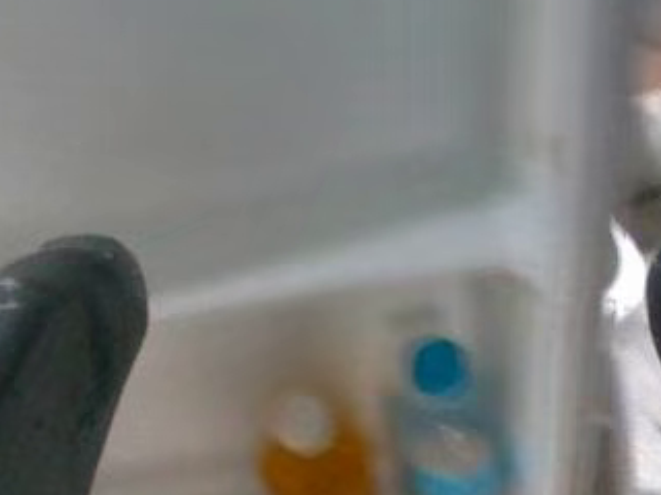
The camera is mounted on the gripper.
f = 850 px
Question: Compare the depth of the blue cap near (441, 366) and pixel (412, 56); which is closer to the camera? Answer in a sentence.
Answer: Between pixel (412, 56) and the blue cap near (441, 366), the nearer to the camera turns out to be pixel (412, 56).

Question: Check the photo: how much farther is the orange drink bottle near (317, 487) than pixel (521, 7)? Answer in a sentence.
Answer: Taking pixel (521, 7) as the reference, the orange drink bottle near (317, 487) is farther away by 0.209 metres.

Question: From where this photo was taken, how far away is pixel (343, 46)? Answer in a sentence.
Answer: In camera coordinates, pixel (343, 46) has a depth of 0.325 metres.

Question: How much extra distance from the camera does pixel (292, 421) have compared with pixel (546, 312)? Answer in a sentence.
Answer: From the camera, pixel (292, 421) is more distant than pixel (546, 312) by 0.126 metres.

